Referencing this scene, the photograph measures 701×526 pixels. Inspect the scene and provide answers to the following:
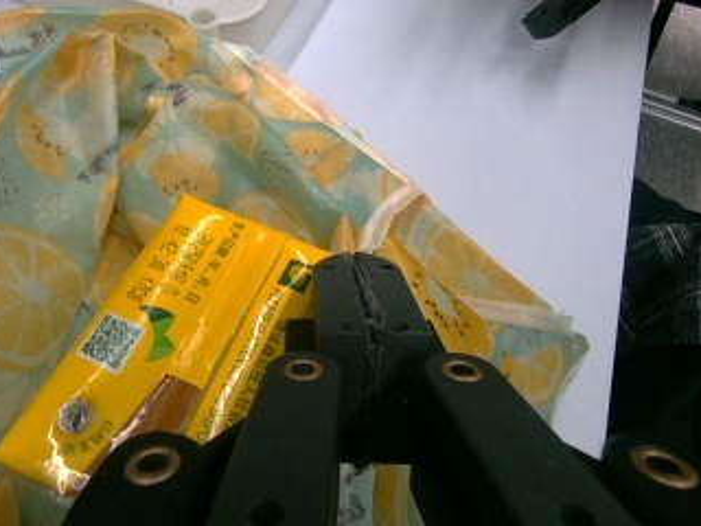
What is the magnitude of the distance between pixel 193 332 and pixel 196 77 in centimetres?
13.3

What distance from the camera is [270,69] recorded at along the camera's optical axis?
212mm

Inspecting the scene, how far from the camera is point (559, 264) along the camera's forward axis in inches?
9.47

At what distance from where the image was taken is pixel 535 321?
0.160 meters

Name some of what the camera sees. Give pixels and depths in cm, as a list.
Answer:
- lemon-print bag [9, 220]: 14.5 cm
- yellow pack [174, 338]: 10.9 cm

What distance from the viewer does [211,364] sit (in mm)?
103

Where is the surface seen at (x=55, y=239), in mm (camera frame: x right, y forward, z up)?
(-103, 158, 8)

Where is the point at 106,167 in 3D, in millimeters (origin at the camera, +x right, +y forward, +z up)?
(-96, 178, 37)

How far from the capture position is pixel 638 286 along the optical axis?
0.313 meters

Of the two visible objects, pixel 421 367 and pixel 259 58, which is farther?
pixel 259 58

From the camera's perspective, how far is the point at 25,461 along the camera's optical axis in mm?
74

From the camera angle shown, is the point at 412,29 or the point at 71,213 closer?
the point at 71,213

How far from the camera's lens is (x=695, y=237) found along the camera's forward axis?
0.314 m

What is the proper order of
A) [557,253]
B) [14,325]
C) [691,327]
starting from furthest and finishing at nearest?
[691,327], [557,253], [14,325]

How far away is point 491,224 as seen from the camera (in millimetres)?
246

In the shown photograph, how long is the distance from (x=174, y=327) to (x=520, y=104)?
9.84 inches

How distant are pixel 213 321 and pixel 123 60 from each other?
5.18 inches

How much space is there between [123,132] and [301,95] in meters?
0.077
